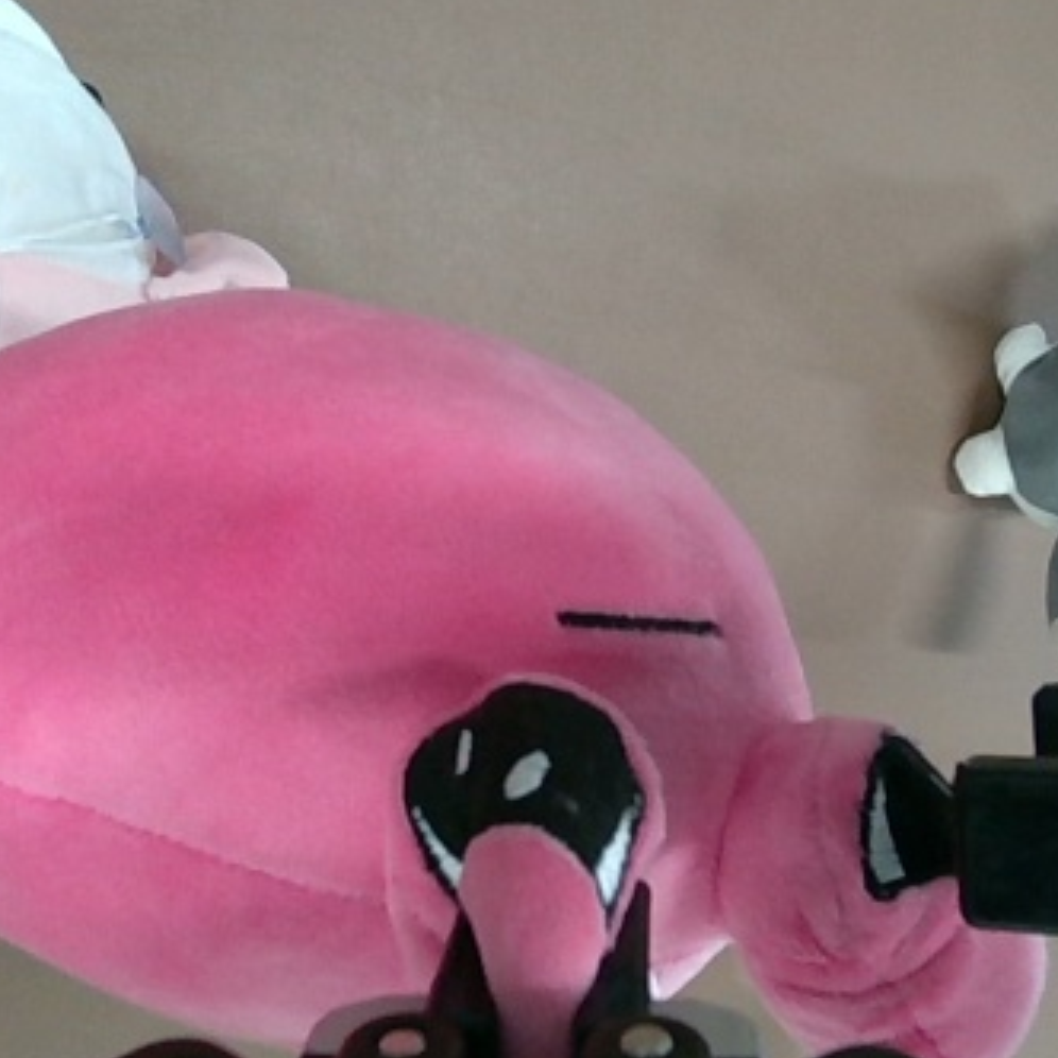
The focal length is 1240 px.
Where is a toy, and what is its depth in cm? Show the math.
Position in the image: (313, 623)
Edges: (290, 1039), (613, 399)
Apparent size = sqrt((613 - 290)^2 + (1039 - 399)^2) = 717 px
Real size ≈ 11.3 cm
Distance = focal length * real size / apparent size = 1240 * 11.3 / 717 = 19.5 cm
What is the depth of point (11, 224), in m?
0.303
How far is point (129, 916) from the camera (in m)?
0.177
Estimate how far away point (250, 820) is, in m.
0.175
